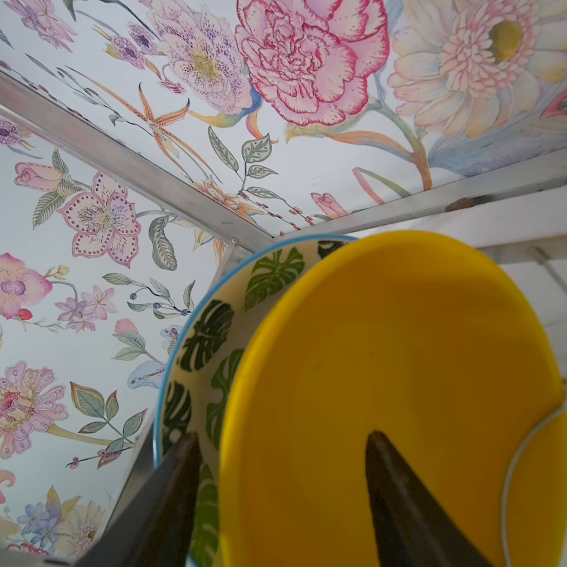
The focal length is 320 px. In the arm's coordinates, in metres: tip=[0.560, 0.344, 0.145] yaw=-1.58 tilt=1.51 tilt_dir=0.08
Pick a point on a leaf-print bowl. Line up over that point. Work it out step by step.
Leaf-print bowl: pixel (234, 308)
Spot straight below the gripper: (519, 549)
Error right in the image: about 0.009 m (as if seen from straight overhead; perspective puts the point's pixel left of the landing spot)
Error up in the image: about 0.036 m
Image right, in the arm's axes = (cos(yaw), sin(yaw)) = (cos(-1.58), sin(-1.58)) = (-0.009, -1.000)
Image up, in the arm's axes = (-sin(yaw), cos(yaw)) = (1.000, -0.009)
Move = error right * image right + error up * image up = 0.009 * (-0.009, -1.000) + 0.036 * (1.000, -0.009) = (0.036, -0.009) m
Goal = tip + move = (0.560, 0.344) + (0.036, -0.009) = (0.596, 0.335) m
Length of the move = sqrt(0.036^2 + (-0.009)^2) = 0.037 m
Already lined up (within 0.02 m)? 0.037 >= 0.02, so no
